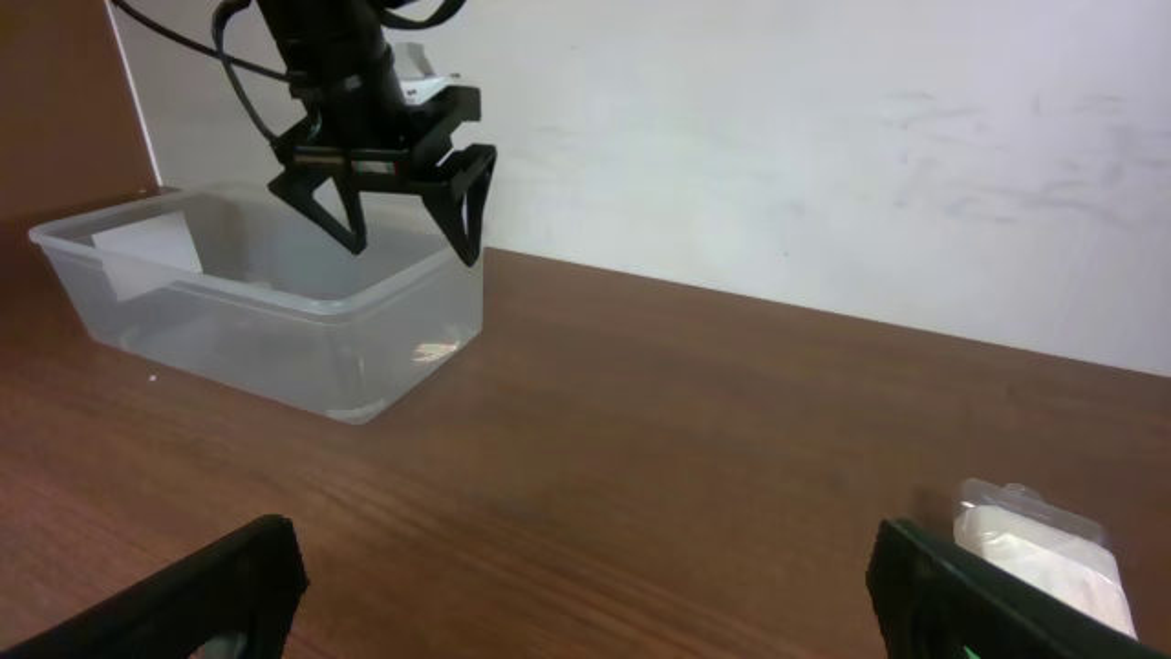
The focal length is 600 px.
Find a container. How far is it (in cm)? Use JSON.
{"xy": [229, 295], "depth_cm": 39.3}
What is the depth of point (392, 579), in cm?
29.8
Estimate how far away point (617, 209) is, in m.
0.655
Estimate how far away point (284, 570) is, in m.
0.090
